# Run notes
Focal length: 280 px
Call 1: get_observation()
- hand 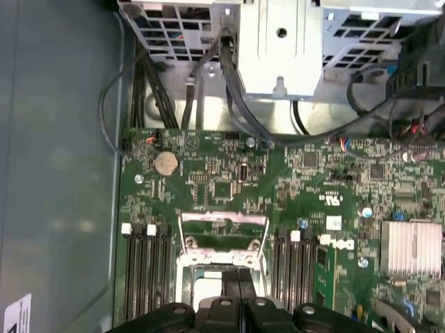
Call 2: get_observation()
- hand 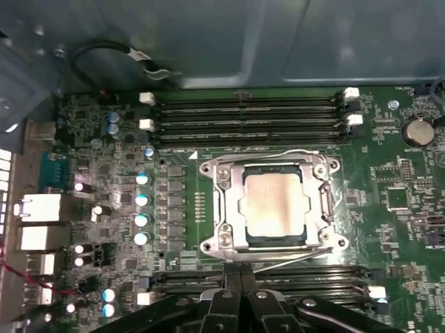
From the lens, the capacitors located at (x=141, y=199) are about 18.9 cm away.
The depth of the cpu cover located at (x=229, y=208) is 19.1 cm.
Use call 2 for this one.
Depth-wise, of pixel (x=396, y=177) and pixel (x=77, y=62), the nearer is pixel (x=77, y=62).
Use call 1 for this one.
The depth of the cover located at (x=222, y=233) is 23.5 cm.
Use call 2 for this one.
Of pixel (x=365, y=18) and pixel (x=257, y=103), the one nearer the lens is pixel (x=365, y=18).
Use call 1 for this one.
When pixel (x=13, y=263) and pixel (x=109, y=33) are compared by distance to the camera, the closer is pixel (x=13, y=263).
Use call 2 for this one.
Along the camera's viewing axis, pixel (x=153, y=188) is 19.9 cm out.
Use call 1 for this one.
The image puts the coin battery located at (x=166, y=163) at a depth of 23.2 cm.
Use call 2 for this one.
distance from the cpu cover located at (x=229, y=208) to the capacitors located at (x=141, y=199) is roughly 6.1 cm
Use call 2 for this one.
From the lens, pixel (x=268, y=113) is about 20.7 cm away.
